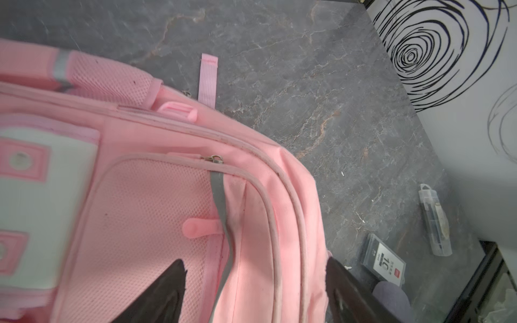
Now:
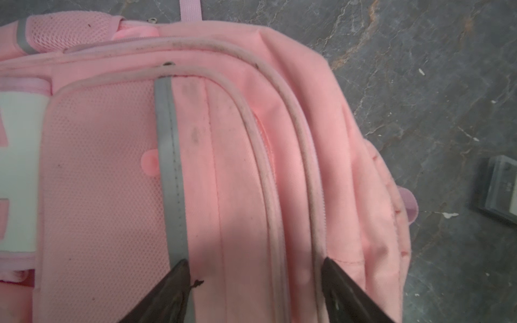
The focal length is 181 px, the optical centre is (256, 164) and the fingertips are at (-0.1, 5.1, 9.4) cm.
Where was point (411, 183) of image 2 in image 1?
[330, 244]
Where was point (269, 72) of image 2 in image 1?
[286, 181]
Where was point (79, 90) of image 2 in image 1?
[142, 159]
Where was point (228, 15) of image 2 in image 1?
[234, 97]
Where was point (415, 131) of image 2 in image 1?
[336, 210]
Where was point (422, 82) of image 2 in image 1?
[342, 180]
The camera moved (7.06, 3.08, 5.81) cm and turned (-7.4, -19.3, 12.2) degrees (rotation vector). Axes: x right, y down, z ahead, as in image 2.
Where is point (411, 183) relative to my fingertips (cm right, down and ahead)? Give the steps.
Same point in image 1: (330, 244)
Lens distortion: small, but non-square pixels can throw off triangulation
Depth ≈ 19.1 cm
Right of the camera ≈ 16.3 cm
Down from the camera ≈ 1.8 cm
Offset = (right, down, depth) - fingertips = (16.3, 1.8, 19.1) - (-0.1, 5.1, 9.4) = (16.4, -3.3, 9.7) cm
Between the fingers? no
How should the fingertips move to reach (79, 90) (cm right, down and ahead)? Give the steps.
Same point in image 1: (142, 159)
Lens distortion: small
With the camera's turn undone = (142, 159) rotated by (7.4, 19.3, -12.2) degrees = (213, 153)
Shift in x = 213 - 79 = 134 px
Pixels from centre = 213 - 256 = -43 px
Depth = (focal length * move right - pixels from centre * move ahead) / shift = (181 * 7.06 - (-43) * 5.81) / 134 = (1277.86 - (-249.83)) / 134 = 1527.69 / 134 = 11.4 cm
Right of the camera ≈ -11.2 cm
Down from the camera ≈ -4.4 cm
Offset = (right, down, depth) - fingertips = (-11.2, -4.4, 11.4) - (-0.1, 5.1, 9.4) = (-11.1, -9.5, 2.0) cm
Between the fingers? no
